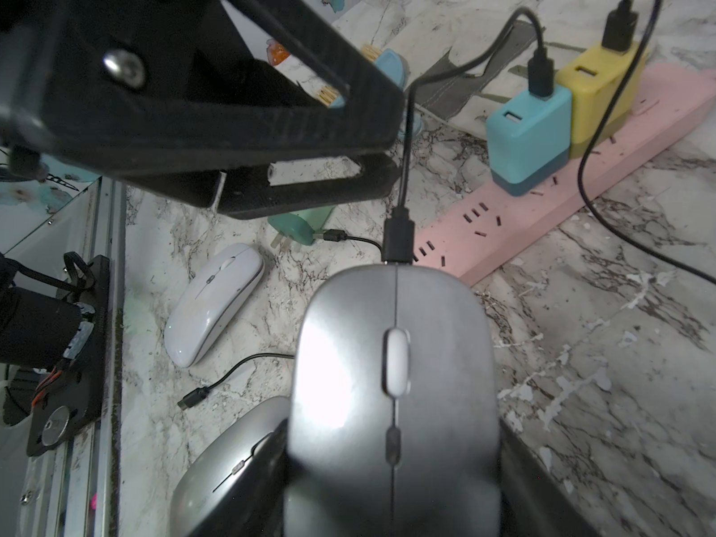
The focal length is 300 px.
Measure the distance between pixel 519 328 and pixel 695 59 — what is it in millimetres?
234

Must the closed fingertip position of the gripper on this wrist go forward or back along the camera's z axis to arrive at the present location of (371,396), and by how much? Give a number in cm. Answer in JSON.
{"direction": "back", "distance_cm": 2.3}

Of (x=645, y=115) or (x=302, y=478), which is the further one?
(x=645, y=115)

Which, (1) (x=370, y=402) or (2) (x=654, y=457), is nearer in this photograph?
(1) (x=370, y=402)

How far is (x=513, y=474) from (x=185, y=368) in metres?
0.28

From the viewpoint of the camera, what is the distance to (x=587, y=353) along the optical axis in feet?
0.51

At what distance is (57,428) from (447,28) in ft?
1.72

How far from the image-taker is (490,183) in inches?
7.63

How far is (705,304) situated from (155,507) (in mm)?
370

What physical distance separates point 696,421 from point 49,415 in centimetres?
47.4

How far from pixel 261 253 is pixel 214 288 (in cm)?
5.3

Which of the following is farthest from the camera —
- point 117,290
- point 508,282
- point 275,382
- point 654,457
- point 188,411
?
point 117,290

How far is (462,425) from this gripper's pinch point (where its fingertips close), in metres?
0.03

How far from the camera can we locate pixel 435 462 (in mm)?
68

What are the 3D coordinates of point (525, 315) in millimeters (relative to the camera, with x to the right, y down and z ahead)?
(104, 27, 178)

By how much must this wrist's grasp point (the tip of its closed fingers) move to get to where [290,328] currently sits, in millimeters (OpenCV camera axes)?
(-62, -5, 153)

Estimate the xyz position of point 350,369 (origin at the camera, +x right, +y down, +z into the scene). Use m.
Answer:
(-0.002, 0.023, 0.075)

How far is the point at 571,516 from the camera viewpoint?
0.06 meters

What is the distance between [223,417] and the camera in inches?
9.41

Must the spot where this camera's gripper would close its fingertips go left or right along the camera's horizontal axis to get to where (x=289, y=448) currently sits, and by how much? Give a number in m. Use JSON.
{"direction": "left", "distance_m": 0.026}

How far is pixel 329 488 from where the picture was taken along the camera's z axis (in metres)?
0.07

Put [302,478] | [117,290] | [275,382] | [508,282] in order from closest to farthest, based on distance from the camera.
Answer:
[302,478]
[508,282]
[275,382]
[117,290]

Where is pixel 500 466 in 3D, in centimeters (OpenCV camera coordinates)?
(3.6, 4.7, 7.3)

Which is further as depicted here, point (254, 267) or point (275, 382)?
point (254, 267)

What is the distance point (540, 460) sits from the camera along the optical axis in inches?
5.80

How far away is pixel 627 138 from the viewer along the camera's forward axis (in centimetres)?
16.8

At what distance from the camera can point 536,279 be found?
0.18m
